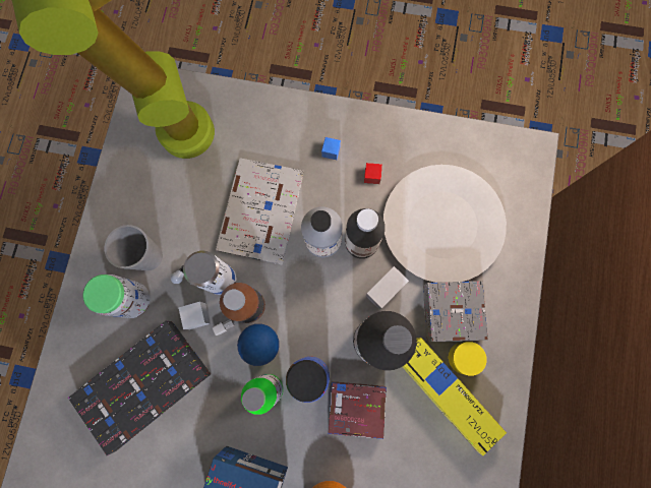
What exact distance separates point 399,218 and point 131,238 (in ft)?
1.474

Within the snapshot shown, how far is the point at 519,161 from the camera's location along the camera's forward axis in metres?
0.882

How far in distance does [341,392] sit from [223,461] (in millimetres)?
200

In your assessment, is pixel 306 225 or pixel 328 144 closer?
pixel 306 225

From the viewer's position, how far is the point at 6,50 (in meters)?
1.886

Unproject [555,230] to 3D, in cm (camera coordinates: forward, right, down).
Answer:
(116.6, 54.0, -3.2)

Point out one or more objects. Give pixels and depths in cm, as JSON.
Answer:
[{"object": "book", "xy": [260, 210], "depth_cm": 86.3}, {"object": "box", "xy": [454, 399], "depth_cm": 76.6}, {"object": "cylinder", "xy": [467, 358], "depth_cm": 78.1}]

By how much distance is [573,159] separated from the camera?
1754mm

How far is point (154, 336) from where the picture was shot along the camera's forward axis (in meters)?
0.800

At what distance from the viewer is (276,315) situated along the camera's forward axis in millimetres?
838

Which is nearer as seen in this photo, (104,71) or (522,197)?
(104,71)

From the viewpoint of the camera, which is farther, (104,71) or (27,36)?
(104,71)

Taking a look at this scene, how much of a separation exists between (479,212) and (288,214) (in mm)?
330

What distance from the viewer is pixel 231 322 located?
0.825 m

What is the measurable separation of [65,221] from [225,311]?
1.271 m

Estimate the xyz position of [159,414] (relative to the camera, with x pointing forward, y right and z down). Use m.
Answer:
(0.786, -0.263, 0.269)

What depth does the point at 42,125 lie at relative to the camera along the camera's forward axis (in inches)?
71.76

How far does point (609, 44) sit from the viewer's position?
6.028ft
